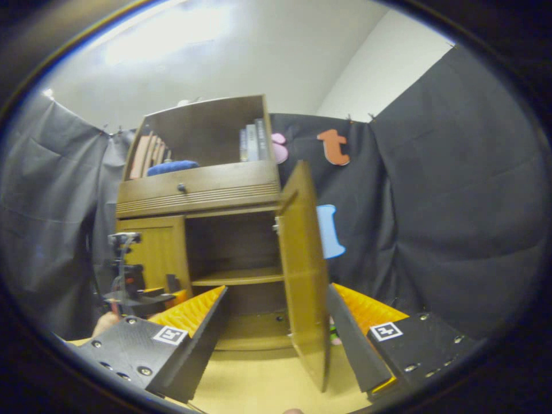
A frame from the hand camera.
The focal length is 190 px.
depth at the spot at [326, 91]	221.4 centimetres.
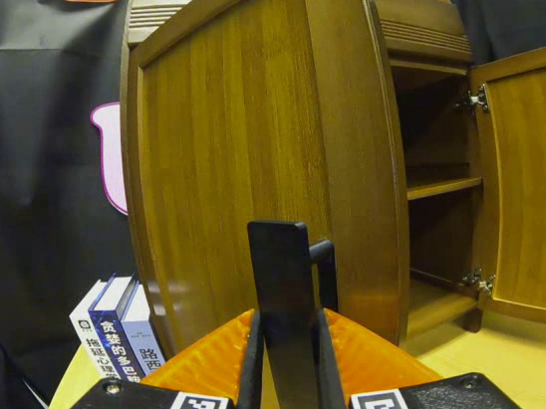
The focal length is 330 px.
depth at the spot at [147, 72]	27.6 centimetres.
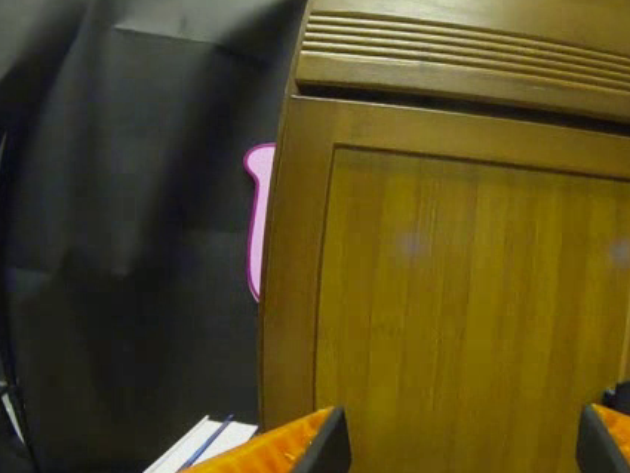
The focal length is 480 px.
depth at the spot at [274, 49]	64.6 centimetres.
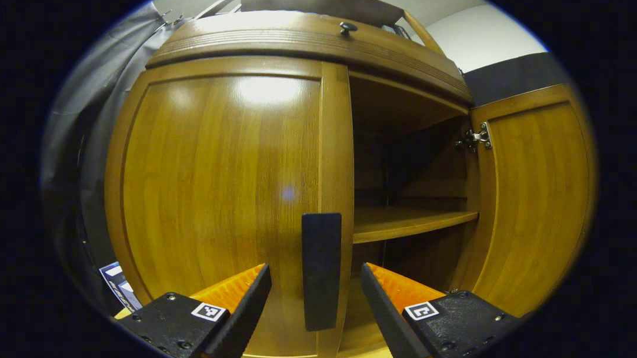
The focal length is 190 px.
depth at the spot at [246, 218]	14.1 centimetres.
